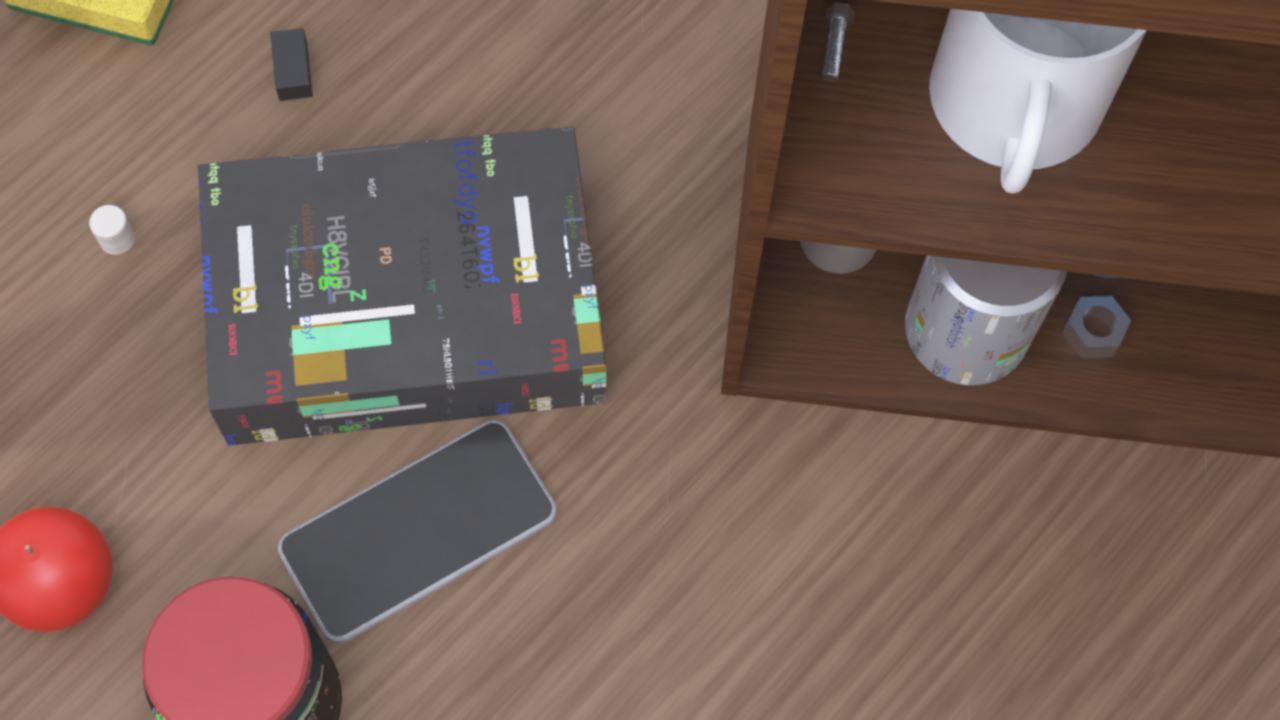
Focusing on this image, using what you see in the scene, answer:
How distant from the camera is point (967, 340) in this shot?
106.5 cm

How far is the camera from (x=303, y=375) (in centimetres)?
106.6

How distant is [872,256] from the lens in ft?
3.77

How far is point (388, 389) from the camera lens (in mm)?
1064

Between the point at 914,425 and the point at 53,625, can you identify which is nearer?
the point at 53,625

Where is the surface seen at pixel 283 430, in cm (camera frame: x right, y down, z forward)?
(-20.5, 4.1, 110.0)

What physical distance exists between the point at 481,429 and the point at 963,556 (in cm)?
28.7

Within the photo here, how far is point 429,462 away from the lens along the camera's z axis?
1.10m

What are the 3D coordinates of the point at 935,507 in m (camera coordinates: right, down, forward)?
(0.171, 0.085, 1.106)

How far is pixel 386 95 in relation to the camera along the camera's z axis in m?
1.20

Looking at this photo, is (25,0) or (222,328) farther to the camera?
(25,0)

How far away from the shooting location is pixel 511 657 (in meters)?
1.07

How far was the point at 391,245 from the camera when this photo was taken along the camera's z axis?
1097 mm

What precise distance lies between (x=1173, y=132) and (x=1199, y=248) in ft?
0.21

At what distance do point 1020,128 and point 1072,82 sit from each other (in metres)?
0.05

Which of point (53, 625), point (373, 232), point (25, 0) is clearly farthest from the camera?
point (25, 0)

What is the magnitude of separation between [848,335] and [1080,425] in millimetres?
145
